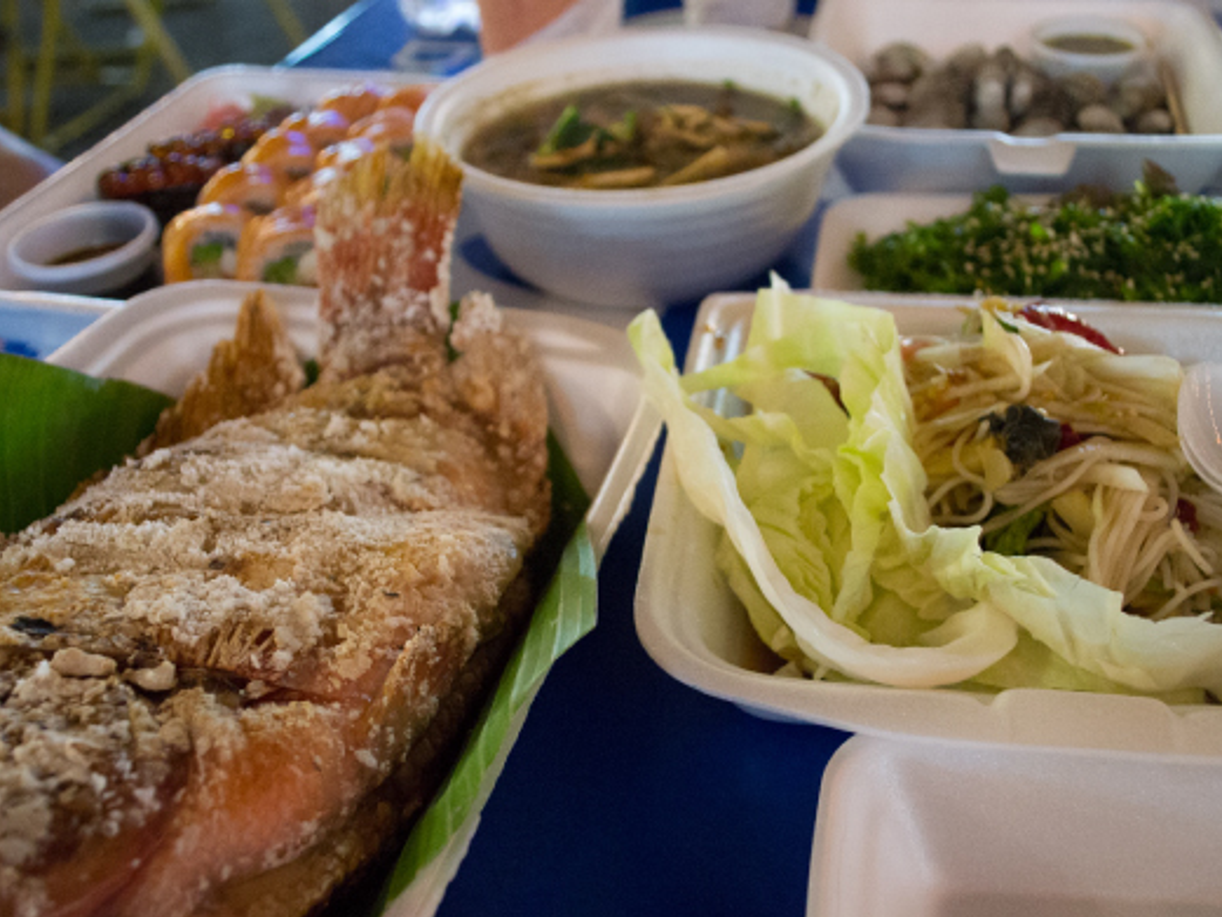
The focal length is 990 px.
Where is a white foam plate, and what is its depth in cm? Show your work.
Position in the image: (559, 343)
Endpoints: (85, 329), (657, 423)
Span in pixels = sqrt((657 - 85)^2 + (423 - 329)^2) = 580 px
Real span: about 16.4 cm
Depth = focal length * real span / span in pixels = 990 * 16.4 / 580 = 28.0 cm
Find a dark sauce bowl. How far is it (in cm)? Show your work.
Position in the image: (85, 247)
Endpoints: (10, 263), (158, 231)
Span in pixels = sqrt((158 - 10)^2 + (263 - 231)^2) = 151 px
Real span: about 5.7 cm
Depth = focal length * real span / span in pixels = 990 * 5.7 / 151 = 37.4 cm
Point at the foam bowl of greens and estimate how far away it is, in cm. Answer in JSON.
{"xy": [1112, 252], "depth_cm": 30.9}
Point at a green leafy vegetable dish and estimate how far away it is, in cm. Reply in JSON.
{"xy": [972, 507], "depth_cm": 24.2}
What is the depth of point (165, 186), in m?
0.398
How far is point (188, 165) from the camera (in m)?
0.406
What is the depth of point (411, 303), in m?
0.282
